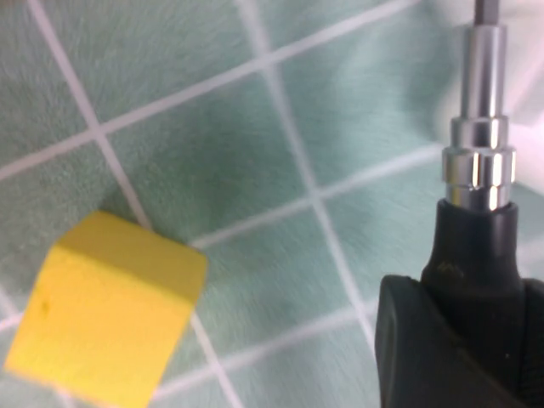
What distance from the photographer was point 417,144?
144mm

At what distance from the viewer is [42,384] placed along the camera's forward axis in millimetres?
166

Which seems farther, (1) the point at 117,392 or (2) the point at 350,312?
(2) the point at 350,312

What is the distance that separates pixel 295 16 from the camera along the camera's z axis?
5.28 inches

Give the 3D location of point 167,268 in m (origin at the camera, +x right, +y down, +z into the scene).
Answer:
(-0.026, 0.013, 0.130)

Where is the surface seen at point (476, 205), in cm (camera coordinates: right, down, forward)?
(4.0, -0.2, 10.1)

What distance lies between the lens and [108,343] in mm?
120

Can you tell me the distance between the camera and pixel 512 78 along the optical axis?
0.402 feet

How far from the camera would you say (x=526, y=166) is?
0.14 metres

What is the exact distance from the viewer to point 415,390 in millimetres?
67

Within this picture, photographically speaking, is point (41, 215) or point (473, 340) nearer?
point (473, 340)

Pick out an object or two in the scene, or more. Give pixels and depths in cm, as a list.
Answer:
- black-handled screwdriver [478,205]: 10.1 cm
- yellow block [106,319]: 11.9 cm

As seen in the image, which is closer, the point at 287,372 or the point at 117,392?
the point at 117,392

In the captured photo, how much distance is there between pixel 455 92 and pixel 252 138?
0.182 ft

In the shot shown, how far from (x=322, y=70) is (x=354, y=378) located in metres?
0.10

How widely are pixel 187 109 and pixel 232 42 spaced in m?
0.02

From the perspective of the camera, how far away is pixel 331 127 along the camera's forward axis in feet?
0.47
